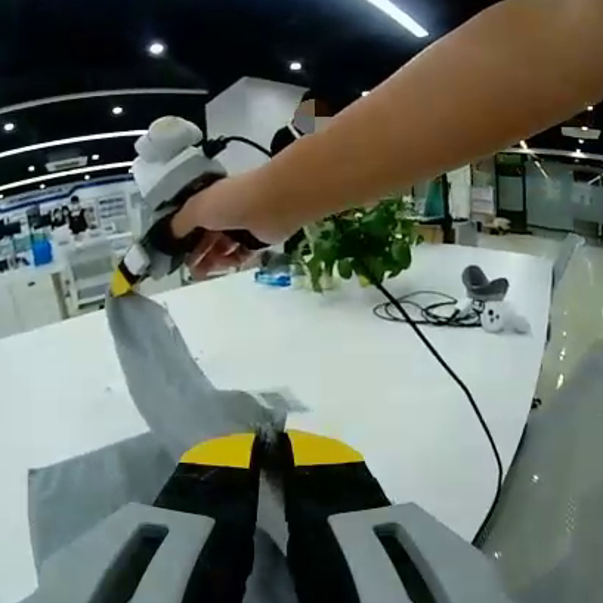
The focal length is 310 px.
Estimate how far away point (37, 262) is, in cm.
252.8
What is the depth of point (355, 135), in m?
0.18
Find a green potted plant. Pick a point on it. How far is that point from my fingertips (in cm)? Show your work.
Where the fingertips would meet: at (281, 409), depth ≈ 12.4 cm
Green potted plant: at (368, 241), depth ≈ 84.2 cm
Ahead = object depth - fingertip depth = 84.2 - 12.4 = 71.8 cm
Right of the fingertips ≈ 22.9 cm
Down from the fingertips ≈ -18.2 cm
Total distance = √(ahead² + right² + down²) = √(71.8² + 22.9² + (-18.2)²) = 77.5 cm
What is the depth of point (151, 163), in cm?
25.4
